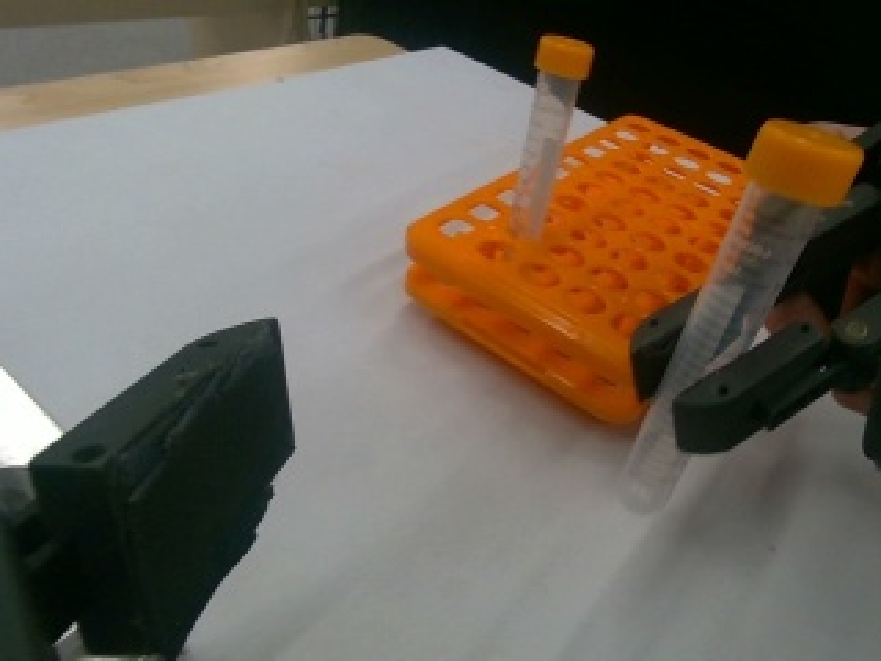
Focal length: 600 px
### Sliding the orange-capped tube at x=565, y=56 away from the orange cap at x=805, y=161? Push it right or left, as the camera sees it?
left

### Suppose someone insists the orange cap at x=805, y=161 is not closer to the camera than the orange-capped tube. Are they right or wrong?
wrong

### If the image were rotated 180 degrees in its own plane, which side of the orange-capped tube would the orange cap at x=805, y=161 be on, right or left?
left

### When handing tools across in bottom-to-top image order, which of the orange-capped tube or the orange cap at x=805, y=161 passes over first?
the orange cap

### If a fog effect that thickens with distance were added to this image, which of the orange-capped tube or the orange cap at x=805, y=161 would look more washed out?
the orange-capped tube

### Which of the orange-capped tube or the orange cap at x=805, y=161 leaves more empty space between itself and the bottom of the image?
the orange-capped tube

